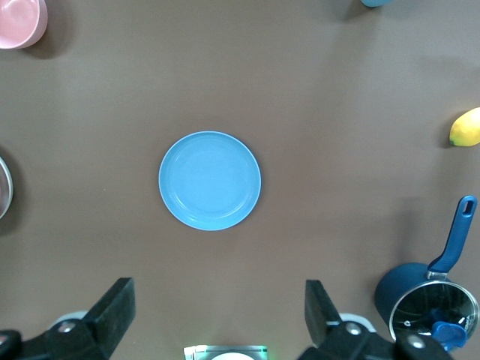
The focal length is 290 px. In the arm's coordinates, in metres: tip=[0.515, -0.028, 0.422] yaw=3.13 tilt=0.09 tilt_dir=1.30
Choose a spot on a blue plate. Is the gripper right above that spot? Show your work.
Blue plate: at (210, 180)
Going straight down, the gripper lands at: (239, 168)
Offset right in the picture: about -0.058 m
Offset up in the picture: about -0.024 m
Picture right, in the arm's axes = (cos(yaw), sin(yaw)) = (cos(3.13), sin(3.13)) = (-1.000, 0.012)
Picture up, in the arm's axes = (-sin(yaw), cos(yaw)) = (-0.012, -1.000)
Move = offset right * picture right + offset up * picture up = -0.058 * (-1.000, 0.012) + (-0.024) * (-0.012, -1.000) = (0.058, 0.023) m
Target = tip + move = (0.515, -0.028) + (0.058, 0.023) = (0.573, -0.005) m
Length of the move = sqrt(0.058^2 + 0.023^2) = 0.062 m
Lined up (within 0.02 m)? 0.062 >= 0.02, so no
